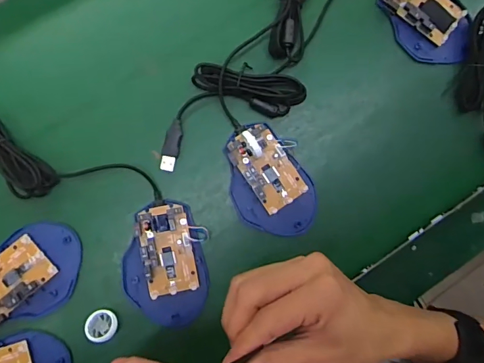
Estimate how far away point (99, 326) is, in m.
0.36
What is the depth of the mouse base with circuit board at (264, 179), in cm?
37.8
